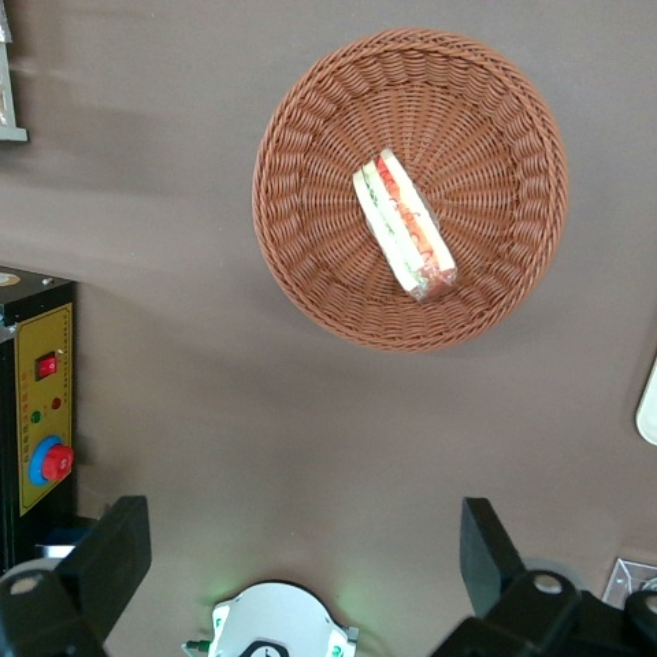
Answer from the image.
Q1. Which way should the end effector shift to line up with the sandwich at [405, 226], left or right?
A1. Right, judging by the image.

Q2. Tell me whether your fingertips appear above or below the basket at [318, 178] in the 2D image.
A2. The fingertips appear below the basket at [318, 178] in the 2D image.

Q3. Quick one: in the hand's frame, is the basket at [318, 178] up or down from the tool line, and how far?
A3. Move 14.7 cm up.

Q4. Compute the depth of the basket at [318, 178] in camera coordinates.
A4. 54.1 cm or so.

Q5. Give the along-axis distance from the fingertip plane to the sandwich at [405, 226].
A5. That'd be 32.1 cm.

